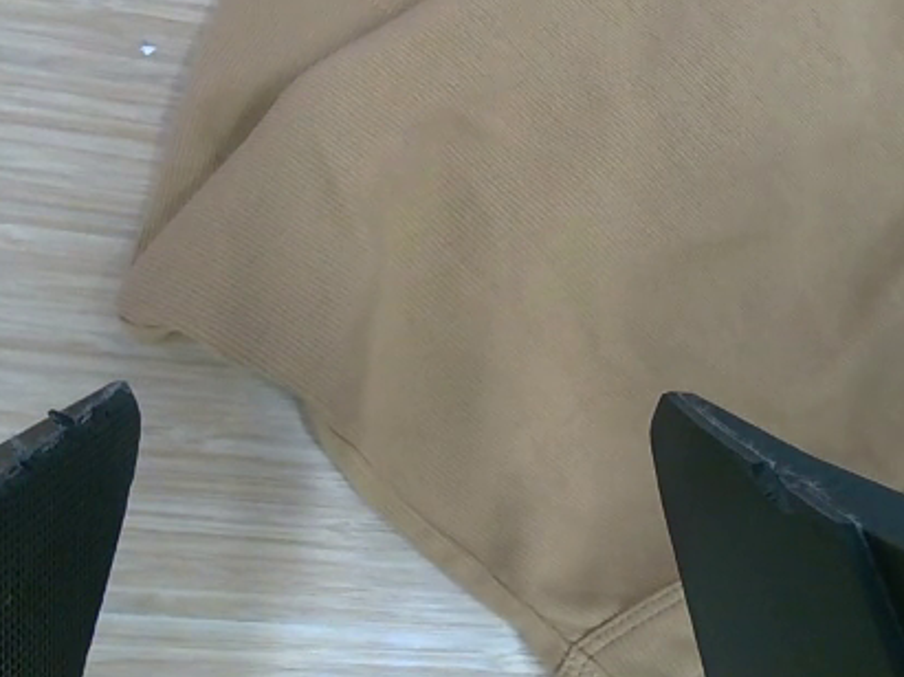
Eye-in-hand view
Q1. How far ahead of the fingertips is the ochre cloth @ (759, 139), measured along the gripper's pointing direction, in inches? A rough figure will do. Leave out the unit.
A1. 6

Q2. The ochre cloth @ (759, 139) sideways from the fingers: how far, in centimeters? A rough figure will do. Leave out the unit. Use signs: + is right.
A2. 12

